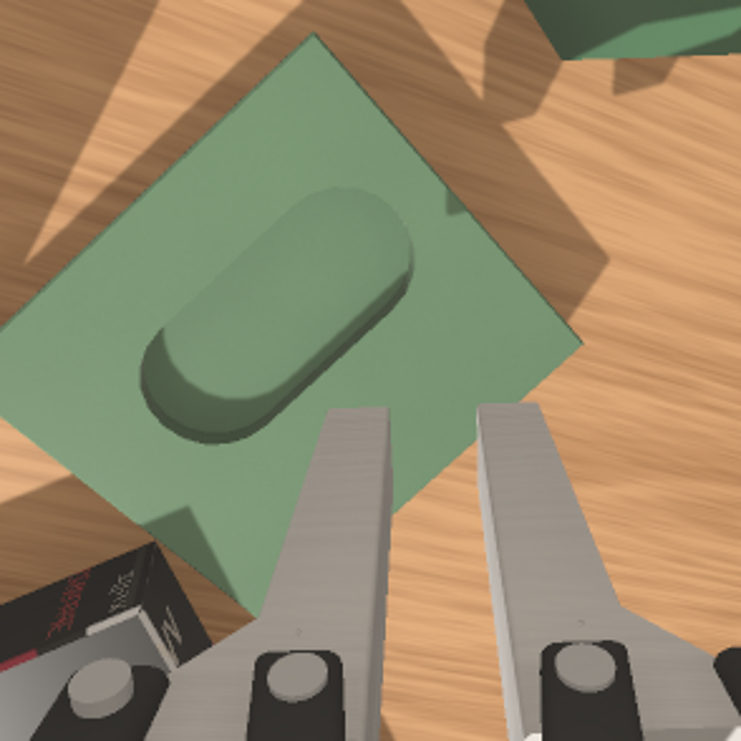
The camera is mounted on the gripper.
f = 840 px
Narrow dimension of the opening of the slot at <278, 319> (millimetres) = 24 mm
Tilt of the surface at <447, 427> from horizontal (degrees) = 0°
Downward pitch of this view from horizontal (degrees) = 69°
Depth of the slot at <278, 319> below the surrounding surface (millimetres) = 5 mm
